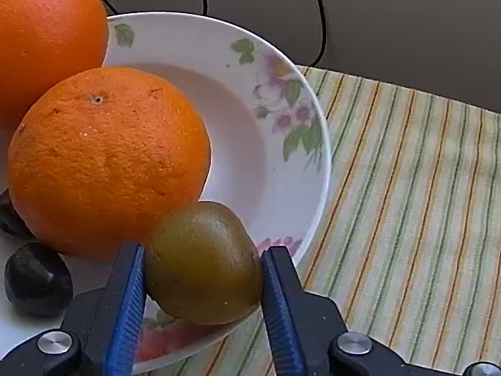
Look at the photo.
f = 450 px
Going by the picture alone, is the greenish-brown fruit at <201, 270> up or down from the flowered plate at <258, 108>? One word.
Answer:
down
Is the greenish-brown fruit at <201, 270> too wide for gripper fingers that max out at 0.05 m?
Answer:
no
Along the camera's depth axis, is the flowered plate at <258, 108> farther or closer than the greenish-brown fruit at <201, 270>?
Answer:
farther
